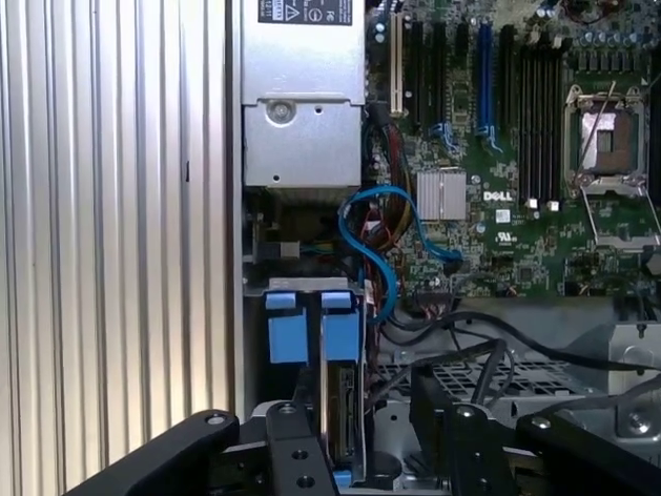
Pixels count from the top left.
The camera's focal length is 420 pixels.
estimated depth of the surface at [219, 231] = 0.382 meters.
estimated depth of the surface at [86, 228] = 0.373 meters.
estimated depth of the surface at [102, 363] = 0.377 meters.
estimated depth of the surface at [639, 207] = 0.385 meters.
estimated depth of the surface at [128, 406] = 0.377 meters.
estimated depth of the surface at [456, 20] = 0.368 meters.
